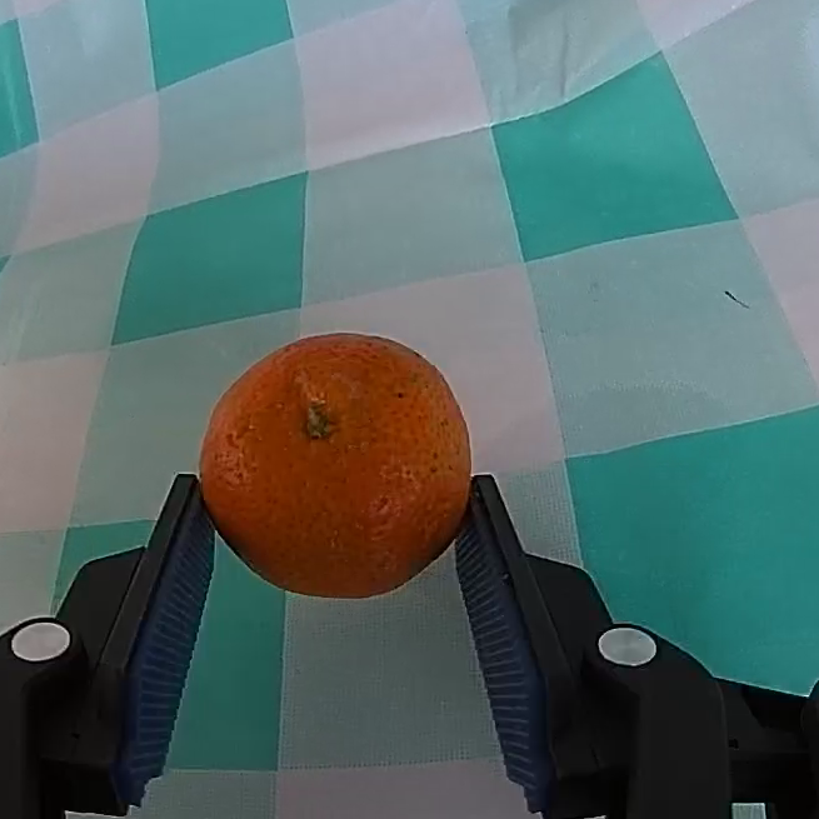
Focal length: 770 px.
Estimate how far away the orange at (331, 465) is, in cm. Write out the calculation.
Real span ≈ 4.0 cm
Edges: (199, 465), (470, 465)
Apparent span = 470 - 199 = 271 px
Depth = focal length × real span / apparent span = 770 × 4.0 / 271 = 11.4 cm
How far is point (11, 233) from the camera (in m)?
0.273
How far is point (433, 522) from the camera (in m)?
0.106
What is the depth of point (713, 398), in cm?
14.3
